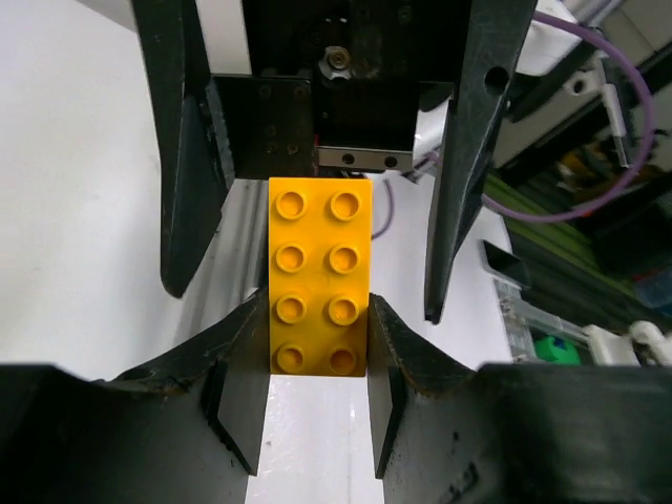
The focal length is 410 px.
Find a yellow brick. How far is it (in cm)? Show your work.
Position in the image: (318, 215)
Edge pixels: (320, 179), (320, 375)
Apparent span = 375 - 179 = 196 px
True span ≈ 6.2 cm
Distance = focal length * true span / apparent span = 410 * 6.2 / 196 = 13.0 cm
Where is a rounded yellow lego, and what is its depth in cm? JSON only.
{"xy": [343, 310], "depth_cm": 12.8}
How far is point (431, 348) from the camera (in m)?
0.09
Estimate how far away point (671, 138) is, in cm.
334.6
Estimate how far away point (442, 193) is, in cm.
13.4
